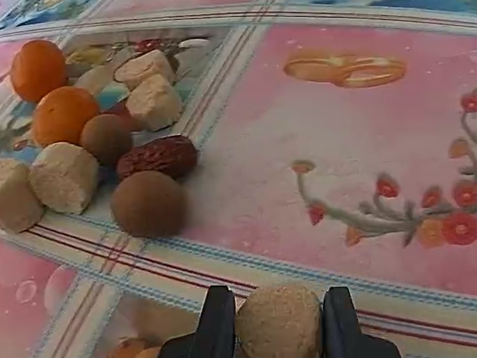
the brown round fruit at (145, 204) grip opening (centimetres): 2.7
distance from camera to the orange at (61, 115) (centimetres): 18.6
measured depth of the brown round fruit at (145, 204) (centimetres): 15.1
